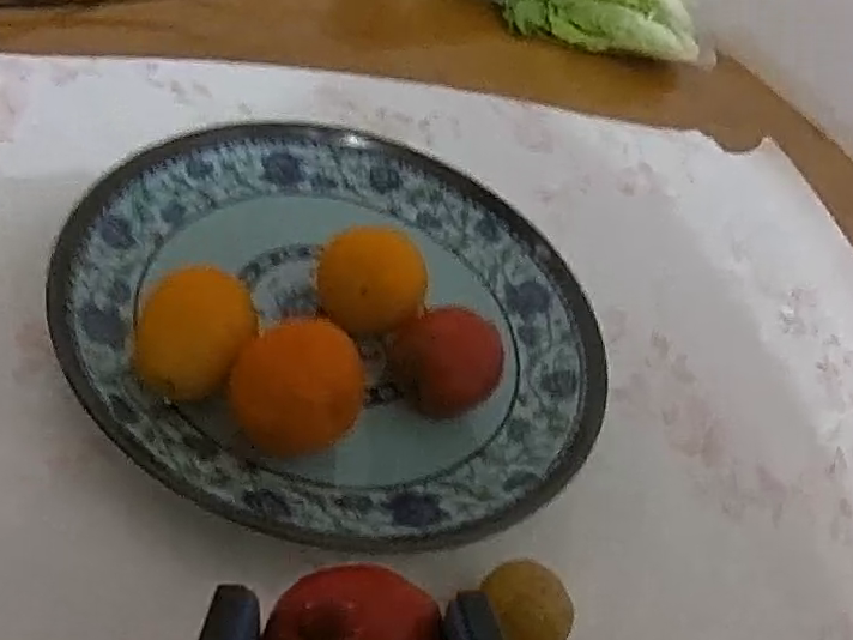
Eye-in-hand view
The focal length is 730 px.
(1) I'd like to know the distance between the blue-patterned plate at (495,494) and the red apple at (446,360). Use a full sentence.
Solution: The red apple at (446,360) lies at a distance from the blue-patterned plate at (495,494) of about 3.9 centimetres.
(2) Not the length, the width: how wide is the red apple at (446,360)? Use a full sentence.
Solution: The width of the red apple at (446,360) is 3.3 centimetres.
